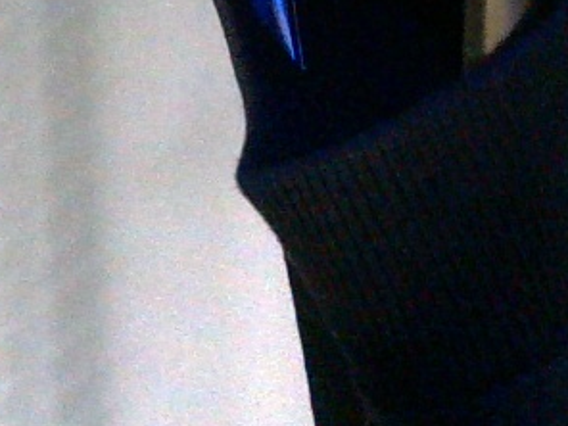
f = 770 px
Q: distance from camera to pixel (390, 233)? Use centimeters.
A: 6.4 centimeters.
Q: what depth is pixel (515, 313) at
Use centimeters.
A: 6.7 centimeters.
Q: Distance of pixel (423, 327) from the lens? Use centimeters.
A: 6.7 centimeters.
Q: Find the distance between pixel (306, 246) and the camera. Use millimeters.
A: 66 millimeters.
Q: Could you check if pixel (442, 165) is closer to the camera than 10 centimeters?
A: Yes.
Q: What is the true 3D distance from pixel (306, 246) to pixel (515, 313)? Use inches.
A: 0.8 inches.
